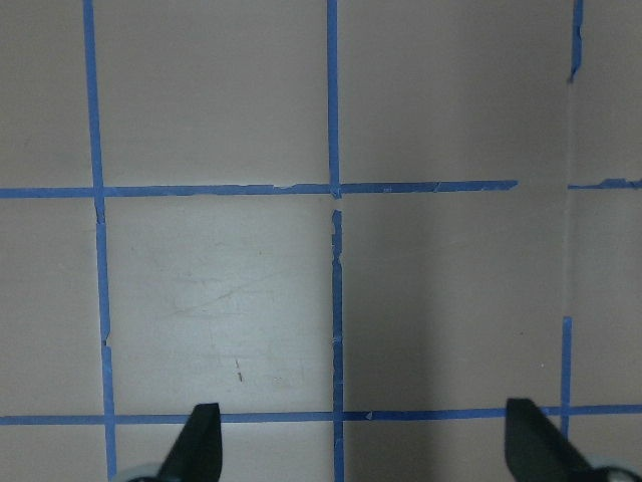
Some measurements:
What's the depth of point (186, 164) in this frame?
Its depth is about 0.468 m.
Give me the depth of point (360, 58).
I'd estimate 0.460 m.
Tell me the distance between the camera and point (430, 366).
About 0.488 m.
Depth of point (126, 418) from the viewer?
0.490 m.
At what distance from the camera does point (587, 411) appear?
Close to 0.494 m.
If I'm looking through this camera, how far away is point (464, 320)?
Close to 0.484 m.
